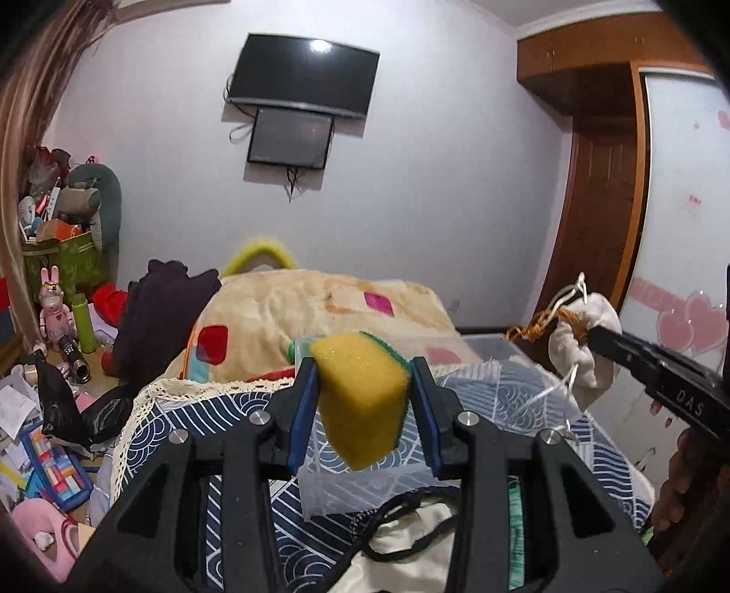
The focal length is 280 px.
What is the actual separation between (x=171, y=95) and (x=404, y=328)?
162.6 cm

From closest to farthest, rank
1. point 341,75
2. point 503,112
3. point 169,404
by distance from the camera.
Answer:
point 169,404, point 341,75, point 503,112

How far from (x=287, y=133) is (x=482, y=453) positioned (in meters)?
1.444

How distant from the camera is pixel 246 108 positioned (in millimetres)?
1103

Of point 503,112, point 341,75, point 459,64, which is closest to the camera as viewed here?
point 341,75

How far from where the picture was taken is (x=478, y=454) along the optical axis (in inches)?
2.38

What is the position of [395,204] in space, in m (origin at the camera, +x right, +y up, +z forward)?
(0.167, 0.519, 1.539)

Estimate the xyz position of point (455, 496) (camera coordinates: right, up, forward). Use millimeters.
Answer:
(60, -134, 145)

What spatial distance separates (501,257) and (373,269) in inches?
39.50

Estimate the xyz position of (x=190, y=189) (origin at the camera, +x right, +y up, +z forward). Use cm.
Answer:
(-91.8, 55.5, 117.7)

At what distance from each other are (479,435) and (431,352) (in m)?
0.260

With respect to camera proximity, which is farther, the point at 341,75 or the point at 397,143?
the point at 397,143

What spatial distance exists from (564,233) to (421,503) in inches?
94.59

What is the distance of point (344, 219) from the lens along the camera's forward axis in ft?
4.897

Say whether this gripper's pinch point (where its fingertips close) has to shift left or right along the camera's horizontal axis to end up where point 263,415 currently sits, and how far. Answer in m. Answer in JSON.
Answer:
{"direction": "left", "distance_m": 0.031}

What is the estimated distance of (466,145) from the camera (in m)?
1.514

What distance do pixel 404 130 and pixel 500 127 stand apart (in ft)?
2.472

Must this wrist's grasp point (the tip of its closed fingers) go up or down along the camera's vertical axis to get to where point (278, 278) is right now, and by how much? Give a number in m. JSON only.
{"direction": "up", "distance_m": 0.082}

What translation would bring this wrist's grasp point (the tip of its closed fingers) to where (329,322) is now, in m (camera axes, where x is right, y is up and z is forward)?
(-0.086, -0.028, 0.518)

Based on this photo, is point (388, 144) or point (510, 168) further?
point (510, 168)

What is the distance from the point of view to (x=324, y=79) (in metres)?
1.104

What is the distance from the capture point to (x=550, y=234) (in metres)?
1.962

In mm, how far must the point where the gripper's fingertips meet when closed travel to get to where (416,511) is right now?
117

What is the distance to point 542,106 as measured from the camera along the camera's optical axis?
60.50 inches

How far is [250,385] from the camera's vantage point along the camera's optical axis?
29.9 centimetres

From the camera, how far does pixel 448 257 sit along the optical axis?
5.829ft
